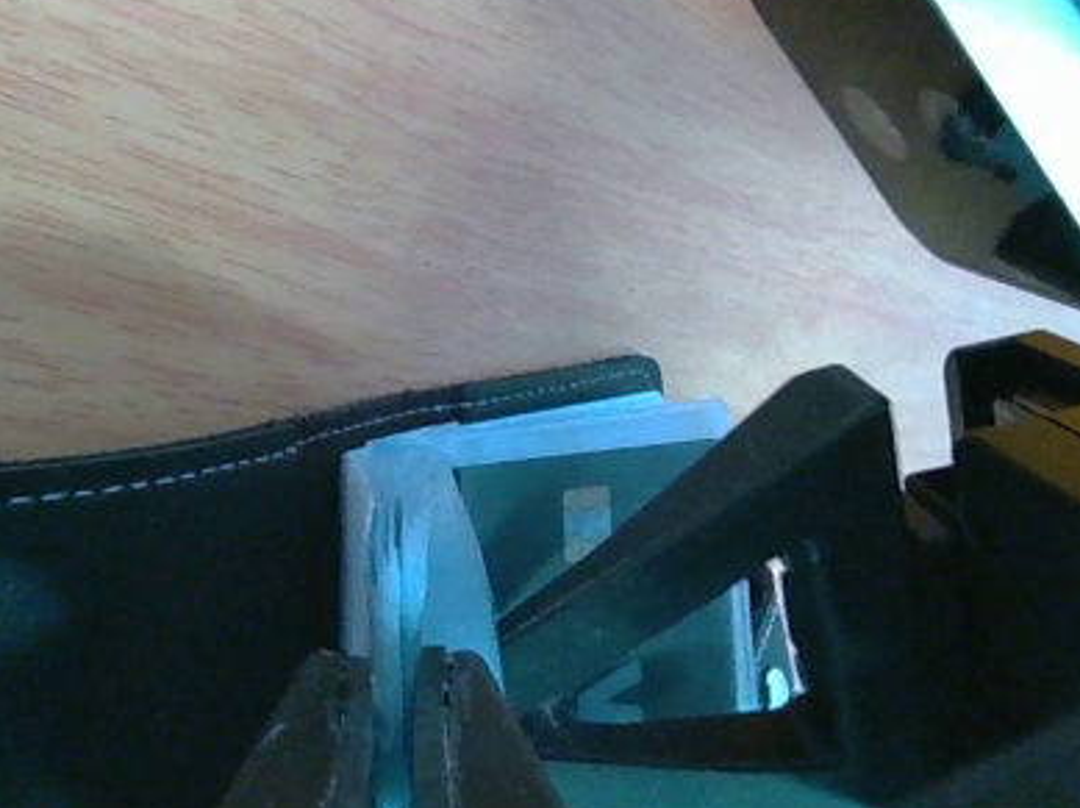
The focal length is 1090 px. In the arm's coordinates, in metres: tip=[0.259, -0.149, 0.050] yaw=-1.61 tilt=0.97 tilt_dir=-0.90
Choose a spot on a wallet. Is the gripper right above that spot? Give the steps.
Wallet: pixel (31, 701)
Spot straight below the gripper: (126, 652)
Offset right in the picture ≈ -0.011 m
Offset up in the picture ≈ -0.003 m
Picture right, in the arm's axes = (cos(yaw), sin(yaw)) = (cos(-1.61), sin(-1.61)) = (-0.039, -0.999)
Picture up, in the arm's axes = (-sin(yaw), cos(yaw)) = (0.999, -0.039)
Move = offset right · picture right + offset up · picture up = -0.011 · (-0.039, -0.999) + (-0.003) · (0.999, -0.039) = (-0.003, 0.011) m
Target = tip + move = (0.259, -0.149) + (-0.003, 0.011) = (0.256, -0.138) m
Length of the move = √((-0.003)² + 0.011²) = 0.011 m
Lined up (within 0.02 m)? 0.011 < 0.02, so yes
